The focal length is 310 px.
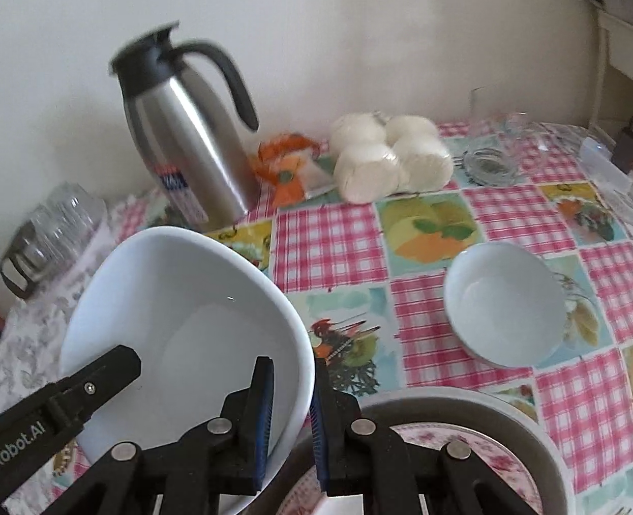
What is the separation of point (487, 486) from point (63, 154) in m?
0.765

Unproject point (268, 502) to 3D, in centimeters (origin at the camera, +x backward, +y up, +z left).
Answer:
(-15.3, -15.6, 2.7)

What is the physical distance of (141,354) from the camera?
13.9cm

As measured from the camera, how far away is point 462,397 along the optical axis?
0.174m

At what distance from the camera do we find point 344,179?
0.355m

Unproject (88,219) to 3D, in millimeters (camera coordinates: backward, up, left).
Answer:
(-484, 85, 435)

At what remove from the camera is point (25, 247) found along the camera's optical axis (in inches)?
15.74

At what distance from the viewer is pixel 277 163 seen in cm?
41.2

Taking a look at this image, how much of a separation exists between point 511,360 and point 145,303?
0.798 feet

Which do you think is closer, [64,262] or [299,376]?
[299,376]

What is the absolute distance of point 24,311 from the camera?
1.380ft

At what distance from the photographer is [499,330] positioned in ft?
0.738

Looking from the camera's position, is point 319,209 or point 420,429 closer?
point 420,429

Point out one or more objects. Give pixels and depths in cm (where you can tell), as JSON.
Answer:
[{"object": "orange wrapper", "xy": [286, 165], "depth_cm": 39.9}, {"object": "pink floral plate", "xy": [500, 465]}, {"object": "grey dish", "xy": [550, 455]}, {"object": "large white bowl", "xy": [189, 322], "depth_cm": 15.0}, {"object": "steel thermos jug", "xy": [189, 149], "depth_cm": 32.9}, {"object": "small white bowl", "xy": [505, 302], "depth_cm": 23.7}]

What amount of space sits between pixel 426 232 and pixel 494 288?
0.368 feet

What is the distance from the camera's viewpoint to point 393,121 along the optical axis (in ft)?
1.236

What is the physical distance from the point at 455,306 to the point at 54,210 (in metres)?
0.649
